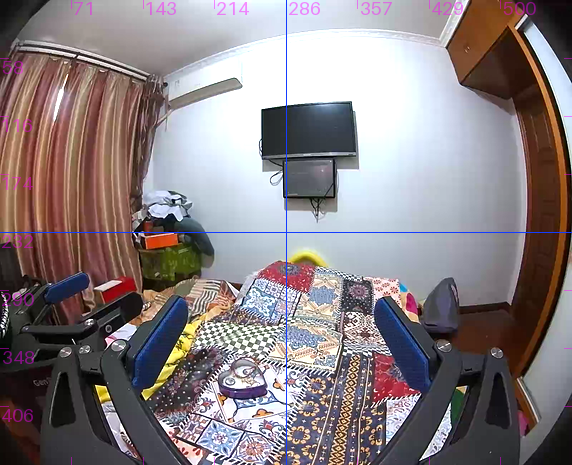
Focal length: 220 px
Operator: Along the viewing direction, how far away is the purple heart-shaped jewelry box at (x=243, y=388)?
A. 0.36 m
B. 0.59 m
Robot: A
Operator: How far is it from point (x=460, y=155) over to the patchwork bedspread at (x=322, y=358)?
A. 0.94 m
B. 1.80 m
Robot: B
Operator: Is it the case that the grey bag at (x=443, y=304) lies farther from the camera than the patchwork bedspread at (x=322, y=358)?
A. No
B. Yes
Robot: B
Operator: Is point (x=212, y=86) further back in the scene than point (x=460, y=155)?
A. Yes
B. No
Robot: A
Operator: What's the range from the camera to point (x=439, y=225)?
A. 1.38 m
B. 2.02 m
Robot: A
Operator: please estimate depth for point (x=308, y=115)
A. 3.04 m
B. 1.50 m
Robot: B
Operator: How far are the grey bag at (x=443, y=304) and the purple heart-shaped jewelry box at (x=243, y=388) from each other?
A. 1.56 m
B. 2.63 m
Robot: A
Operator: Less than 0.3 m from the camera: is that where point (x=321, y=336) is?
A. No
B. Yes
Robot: A
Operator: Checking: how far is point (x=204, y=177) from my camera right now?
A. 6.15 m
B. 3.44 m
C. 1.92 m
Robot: C
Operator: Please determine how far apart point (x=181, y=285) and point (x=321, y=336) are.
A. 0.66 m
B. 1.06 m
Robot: B
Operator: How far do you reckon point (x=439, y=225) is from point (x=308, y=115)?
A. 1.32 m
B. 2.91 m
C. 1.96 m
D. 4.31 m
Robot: A
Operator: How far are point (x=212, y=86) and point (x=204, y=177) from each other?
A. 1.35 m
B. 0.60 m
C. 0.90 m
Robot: C
